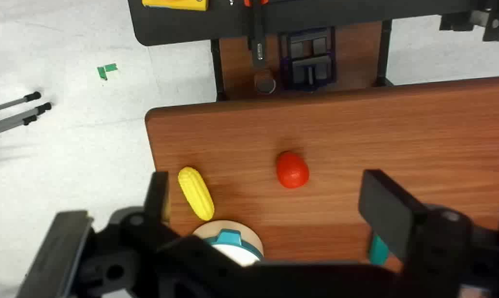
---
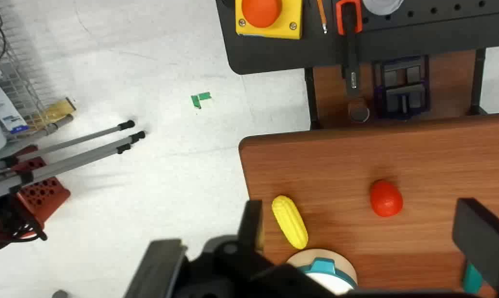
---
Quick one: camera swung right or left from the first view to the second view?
Left.

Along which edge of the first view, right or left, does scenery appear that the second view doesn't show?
Right.

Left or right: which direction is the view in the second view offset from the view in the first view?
Left.

